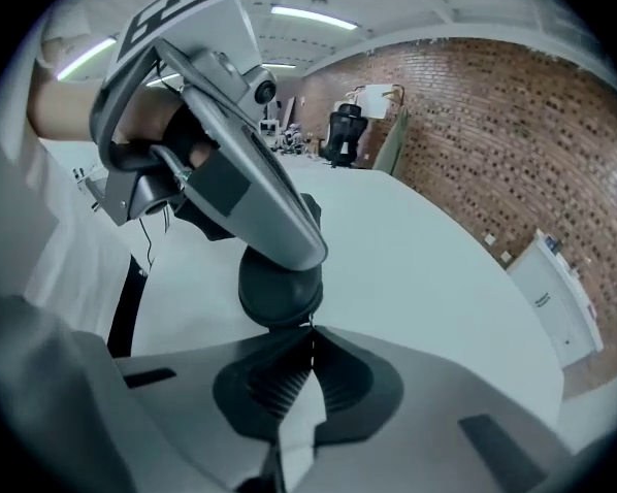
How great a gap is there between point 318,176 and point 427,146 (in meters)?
2.05

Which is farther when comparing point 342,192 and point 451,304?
point 342,192

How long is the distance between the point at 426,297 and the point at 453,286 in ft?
0.21

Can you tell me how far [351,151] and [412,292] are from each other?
2.24 meters

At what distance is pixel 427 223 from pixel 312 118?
534.9 centimetres

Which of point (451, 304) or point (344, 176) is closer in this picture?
point (451, 304)

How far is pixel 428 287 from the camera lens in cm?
16.5

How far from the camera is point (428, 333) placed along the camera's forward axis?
0.399 feet

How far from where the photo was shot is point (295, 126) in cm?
488.4

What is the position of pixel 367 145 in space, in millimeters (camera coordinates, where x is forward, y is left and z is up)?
(2351, -1021, 1751)

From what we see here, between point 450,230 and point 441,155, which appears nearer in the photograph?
point 450,230

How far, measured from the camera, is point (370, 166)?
2423 mm

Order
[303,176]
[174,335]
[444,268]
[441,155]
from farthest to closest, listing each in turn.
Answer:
[441,155]
[303,176]
[444,268]
[174,335]

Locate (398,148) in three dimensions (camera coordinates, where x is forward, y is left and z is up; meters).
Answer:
(1.531, -1.068, 1.180)

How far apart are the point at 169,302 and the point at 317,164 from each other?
3.40 metres

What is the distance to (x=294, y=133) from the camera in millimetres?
4517

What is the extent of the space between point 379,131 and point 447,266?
2762 millimetres

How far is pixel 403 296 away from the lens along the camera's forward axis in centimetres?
15.5

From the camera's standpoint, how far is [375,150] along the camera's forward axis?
7.335ft

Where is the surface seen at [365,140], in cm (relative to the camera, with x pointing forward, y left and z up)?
(234.4, -99.1, 185.2)

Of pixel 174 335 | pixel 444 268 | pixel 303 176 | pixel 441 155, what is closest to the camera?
pixel 174 335

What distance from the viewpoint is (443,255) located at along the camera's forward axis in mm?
212

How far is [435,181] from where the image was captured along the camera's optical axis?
1.49m
